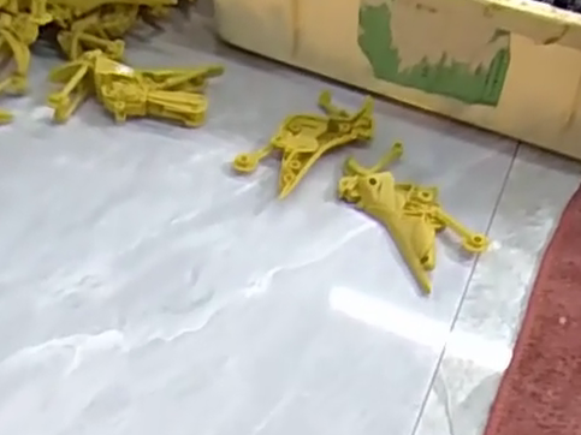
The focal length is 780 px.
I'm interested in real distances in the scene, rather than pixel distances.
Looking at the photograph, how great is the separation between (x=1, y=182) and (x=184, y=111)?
0.380 feet

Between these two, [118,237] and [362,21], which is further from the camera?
[362,21]

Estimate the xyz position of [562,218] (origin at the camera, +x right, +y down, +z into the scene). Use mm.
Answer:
(152, 0, 441)

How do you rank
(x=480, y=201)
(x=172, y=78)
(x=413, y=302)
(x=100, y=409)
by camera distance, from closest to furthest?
(x=100, y=409), (x=413, y=302), (x=480, y=201), (x=172, y=78)

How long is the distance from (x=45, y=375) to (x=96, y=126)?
0.185m

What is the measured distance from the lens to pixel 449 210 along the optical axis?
0.444 metres

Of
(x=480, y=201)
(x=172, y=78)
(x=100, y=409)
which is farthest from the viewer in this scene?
(x=172, y=78)

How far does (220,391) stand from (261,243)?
95mm

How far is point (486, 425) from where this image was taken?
0.344m

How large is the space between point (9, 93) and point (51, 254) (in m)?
0.143

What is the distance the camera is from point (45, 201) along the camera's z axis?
1.433ft

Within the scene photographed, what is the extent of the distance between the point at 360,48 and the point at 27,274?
248 mm

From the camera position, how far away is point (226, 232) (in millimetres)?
425

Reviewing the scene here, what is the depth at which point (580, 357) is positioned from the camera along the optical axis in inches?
14.44

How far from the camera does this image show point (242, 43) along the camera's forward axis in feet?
1.797

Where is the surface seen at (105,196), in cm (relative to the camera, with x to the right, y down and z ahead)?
(-10.5, -1.2, 44.2)

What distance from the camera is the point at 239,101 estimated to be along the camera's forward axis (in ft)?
1.674

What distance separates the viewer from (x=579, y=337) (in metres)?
0.377

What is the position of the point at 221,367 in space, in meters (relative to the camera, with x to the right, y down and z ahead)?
(-0.032, 0.069, 0.363)

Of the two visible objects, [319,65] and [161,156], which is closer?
[161,156]

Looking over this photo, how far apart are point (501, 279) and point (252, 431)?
157 mm

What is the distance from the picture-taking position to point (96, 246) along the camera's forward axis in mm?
414

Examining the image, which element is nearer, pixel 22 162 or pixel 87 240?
pixel 87 240
